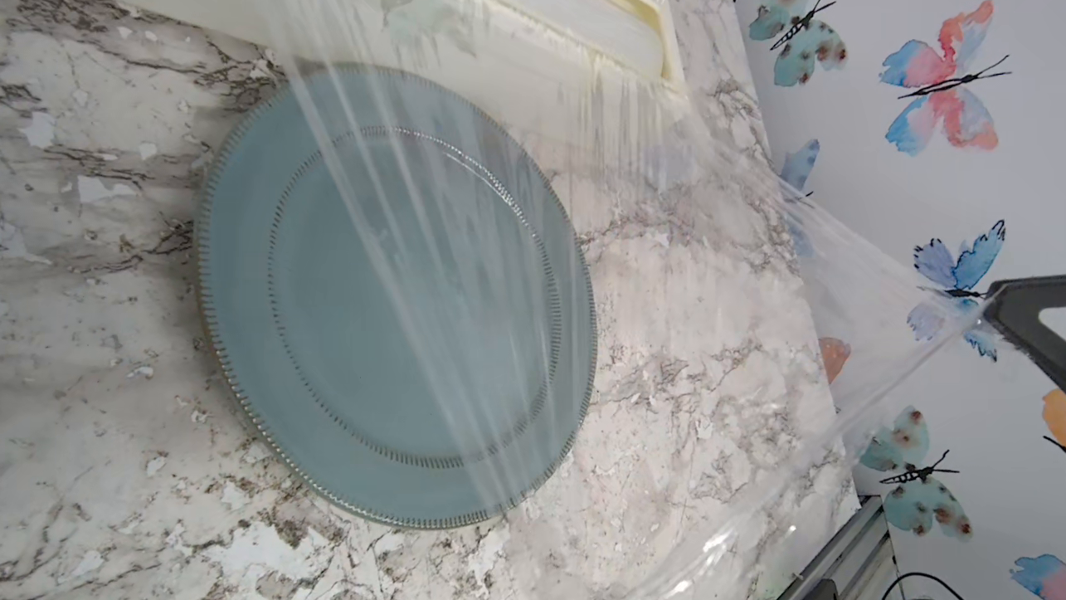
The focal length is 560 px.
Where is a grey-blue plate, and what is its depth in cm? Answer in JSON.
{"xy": [316, 310], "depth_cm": 26.0}
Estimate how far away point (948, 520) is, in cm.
68.7
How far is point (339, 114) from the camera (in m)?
0.28
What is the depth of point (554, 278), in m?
0.37
